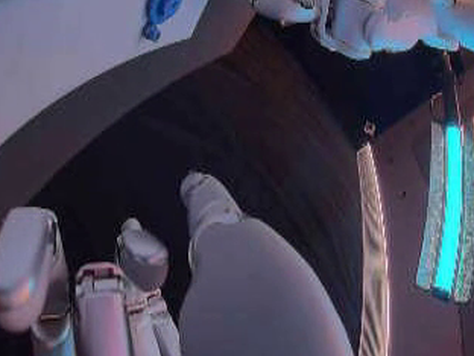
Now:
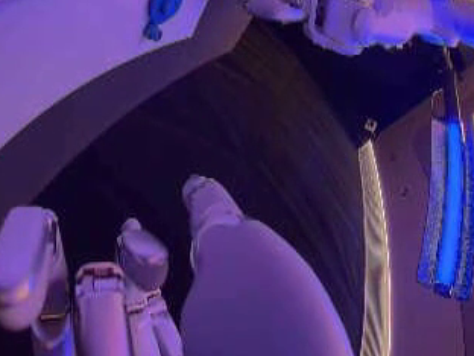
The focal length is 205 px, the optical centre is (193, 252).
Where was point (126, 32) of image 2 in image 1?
[124, 33]
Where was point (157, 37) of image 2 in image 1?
[155, 37]
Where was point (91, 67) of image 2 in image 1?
[89, 67]
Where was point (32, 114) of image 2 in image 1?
[29, 115]
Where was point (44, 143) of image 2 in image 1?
[42, 144]
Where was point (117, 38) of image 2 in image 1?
[116, 39]
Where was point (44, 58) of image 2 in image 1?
[42, 58]
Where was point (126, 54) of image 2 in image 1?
[125, 54]
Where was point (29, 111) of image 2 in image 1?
[26, 112]
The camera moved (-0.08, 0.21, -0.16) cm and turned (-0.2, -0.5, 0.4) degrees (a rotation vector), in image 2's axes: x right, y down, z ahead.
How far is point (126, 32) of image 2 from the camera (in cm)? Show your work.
Same point in image 1: (124, 33)
Lens distortion: too large to triangulate
Estimated depth ≈ 19.3 cm
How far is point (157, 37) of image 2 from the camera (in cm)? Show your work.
Same point in image 1: (155, 37)
Lens distortion: too large to triangulate
Estimated depth ≈ 22.1 cm
